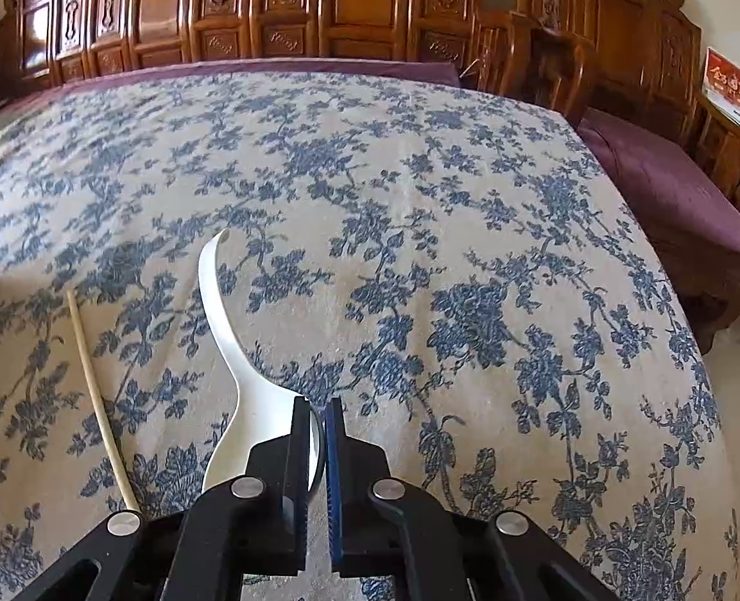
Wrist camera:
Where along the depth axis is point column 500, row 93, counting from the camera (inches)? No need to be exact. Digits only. 24
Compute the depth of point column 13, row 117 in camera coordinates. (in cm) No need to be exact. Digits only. 52
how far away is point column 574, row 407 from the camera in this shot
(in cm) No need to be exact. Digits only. 19
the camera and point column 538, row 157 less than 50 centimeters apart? yes
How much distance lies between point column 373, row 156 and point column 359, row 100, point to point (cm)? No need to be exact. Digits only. 16
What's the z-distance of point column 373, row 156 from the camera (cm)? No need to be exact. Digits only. 35
